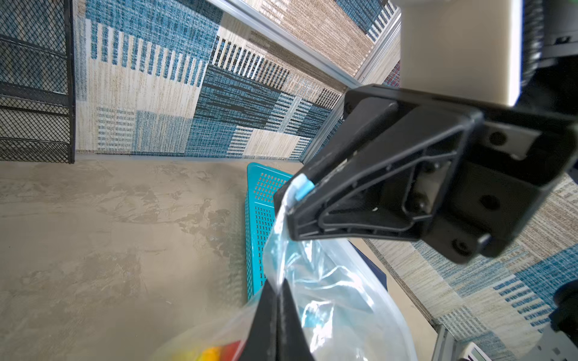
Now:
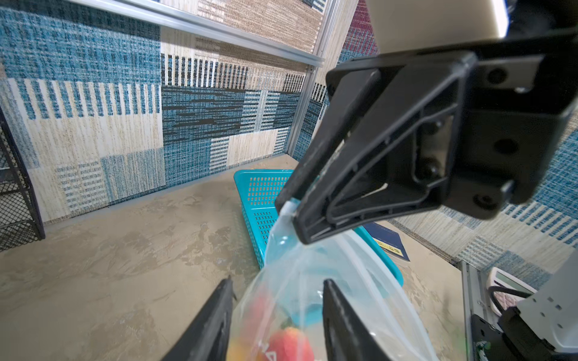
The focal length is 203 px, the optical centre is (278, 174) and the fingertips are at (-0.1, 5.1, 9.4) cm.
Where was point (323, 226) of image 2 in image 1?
[313, 229]
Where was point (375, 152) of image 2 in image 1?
[375, 175]
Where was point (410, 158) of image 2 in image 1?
[404, 189]
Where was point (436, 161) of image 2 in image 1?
[426, 198]
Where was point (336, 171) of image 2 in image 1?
[337, 182]
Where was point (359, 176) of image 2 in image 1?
[356, 193]
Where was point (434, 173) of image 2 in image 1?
[422, 208]
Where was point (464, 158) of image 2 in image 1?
[452, 202]
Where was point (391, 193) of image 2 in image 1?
[379, 216]
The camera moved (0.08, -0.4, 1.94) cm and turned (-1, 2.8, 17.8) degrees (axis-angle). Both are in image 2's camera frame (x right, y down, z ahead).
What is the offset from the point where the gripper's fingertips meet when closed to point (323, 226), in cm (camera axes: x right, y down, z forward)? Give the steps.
In image 1: (313, 229)
Lens distortion: small, but non-square pixels can throw off triangulation
Depth ~ 8.7 cm
Right of the camera = (x - centre x) * depth / focal length = (323 - 278) * 8.7 / 203 = 1.9 cm
Down from the camera = (y - centre y) * depth / focal length = (226 - 174) * 8.7 / 203 = 2.2 cm
From the fingertips = (right, down, depth) - fingertips = (1.9, 2.2, 8.7) - (-0.1, 5.1, 9.4) = (2.0, -2.9, -0.7) cm
Would closing now pinch that exact spot? no
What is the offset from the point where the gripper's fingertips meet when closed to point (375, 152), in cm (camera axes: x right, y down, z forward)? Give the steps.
In image 1: (375, 175)
Lens distortion: small
With the camera's turn undone = (375, 175) rotated by (1, -2.8, -17.8) degrees = (359, 144)
Disparity in x = 359 - 375 = -16 px
Pixels from centre = 359 - 278 = 81 px
Depth = (focal length * move right - pixels from centre * move ahead) / disparity = (203 * 0.08 - 81 * 1.94) / (-16) = (16.24 - 157.14) / (-16) = -140.9 / (-16) = 8.8 cm
Right of the camera = (x - centre x) * depth / focal length = (375 - 278) * 8.8 / 203 = 4.2 cm
Down from the camera = (y - centre y) * depth / focal length = (152 - 174) * 8.8 / 203 = -1.0 cm
From the fingertips = (right, down, depth) - fingertips = (4.2, -1.0, 8.8) - (-0.1, 5.1, 9.4) = (4.3, -6.1, -0.6) cm
Would closing now pinch that exact spot? no
